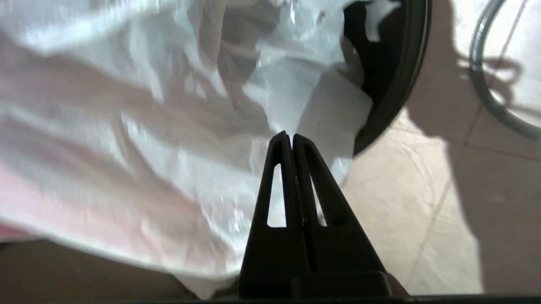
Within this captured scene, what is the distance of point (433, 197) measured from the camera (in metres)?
0.477

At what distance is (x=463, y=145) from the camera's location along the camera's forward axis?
1.399 ft

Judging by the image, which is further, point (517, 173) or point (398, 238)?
point (398, 238)

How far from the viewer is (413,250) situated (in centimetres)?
53.4

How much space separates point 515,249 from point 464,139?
20.6 centimetres

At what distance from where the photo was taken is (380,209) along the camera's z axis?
1.761ft

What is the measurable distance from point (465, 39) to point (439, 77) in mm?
58

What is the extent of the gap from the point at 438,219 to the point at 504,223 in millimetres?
91

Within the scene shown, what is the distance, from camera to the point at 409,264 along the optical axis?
55.0cm

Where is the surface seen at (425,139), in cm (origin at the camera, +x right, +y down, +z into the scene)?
(25.5, -2.0, 45.0)

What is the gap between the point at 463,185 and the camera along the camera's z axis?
446 mm

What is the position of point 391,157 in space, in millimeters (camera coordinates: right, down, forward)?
(215, 9, 488)

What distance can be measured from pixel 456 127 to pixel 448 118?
0.019 metres

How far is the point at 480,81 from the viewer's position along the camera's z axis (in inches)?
15.22

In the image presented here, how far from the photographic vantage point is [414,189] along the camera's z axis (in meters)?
0.488

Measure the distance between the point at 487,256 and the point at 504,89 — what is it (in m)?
0.288

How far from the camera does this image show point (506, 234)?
1.444ft

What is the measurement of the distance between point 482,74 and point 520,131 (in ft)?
0.320

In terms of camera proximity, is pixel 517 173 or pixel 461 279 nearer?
pixel 517 173

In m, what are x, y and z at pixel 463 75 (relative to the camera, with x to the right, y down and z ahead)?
(0.281, -0.111, 0.395)

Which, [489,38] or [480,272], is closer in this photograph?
[489,38]
